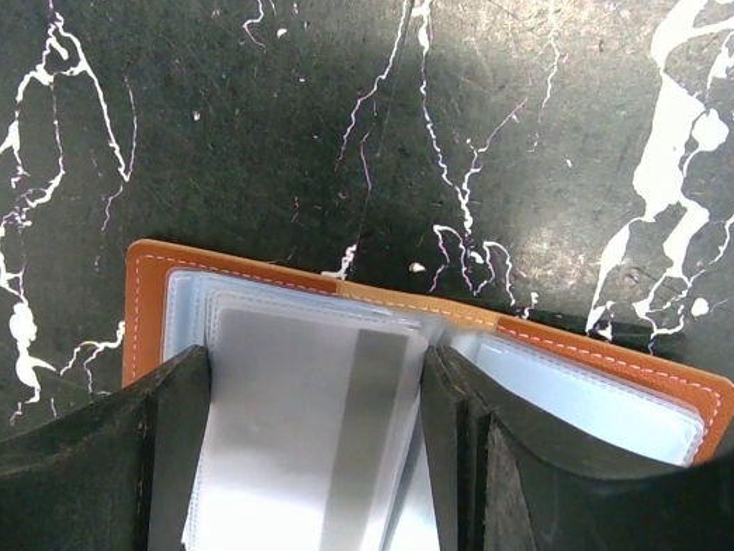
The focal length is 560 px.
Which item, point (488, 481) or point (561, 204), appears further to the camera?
point (561, 204)

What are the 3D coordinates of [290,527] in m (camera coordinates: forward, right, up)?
(0.162, -0.023, -0.076)

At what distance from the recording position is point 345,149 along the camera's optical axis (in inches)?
5.41

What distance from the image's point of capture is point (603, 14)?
0.404ft

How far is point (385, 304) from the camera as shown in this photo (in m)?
0.14

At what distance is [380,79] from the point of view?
132mm

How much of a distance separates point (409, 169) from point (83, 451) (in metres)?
0.10

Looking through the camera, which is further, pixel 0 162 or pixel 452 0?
pixel 0 162

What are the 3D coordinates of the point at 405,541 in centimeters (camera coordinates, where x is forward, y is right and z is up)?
(16.8, 1.2, -8.2)

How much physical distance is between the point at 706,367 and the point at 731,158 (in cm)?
5.4

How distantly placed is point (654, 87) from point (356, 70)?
0.221ft

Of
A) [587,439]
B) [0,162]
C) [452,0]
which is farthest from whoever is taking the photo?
[0,162]

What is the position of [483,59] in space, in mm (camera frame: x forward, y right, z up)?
(128, 26, 49)

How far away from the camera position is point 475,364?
0.14 m

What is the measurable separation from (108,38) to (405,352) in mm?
106

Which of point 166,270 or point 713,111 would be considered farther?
point 166,270

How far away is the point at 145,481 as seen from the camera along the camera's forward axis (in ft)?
0.29

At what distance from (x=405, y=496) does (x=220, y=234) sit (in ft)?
0.30

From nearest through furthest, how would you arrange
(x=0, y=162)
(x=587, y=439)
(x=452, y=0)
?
1. (x=587, y=439)
2. (x=452, y=0)
3. (x=0, y=162)

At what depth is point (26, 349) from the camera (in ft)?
0.55

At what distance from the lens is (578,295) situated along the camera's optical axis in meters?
0.14

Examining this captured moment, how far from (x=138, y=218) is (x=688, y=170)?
138 millimetres

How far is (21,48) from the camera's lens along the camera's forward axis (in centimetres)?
13.7
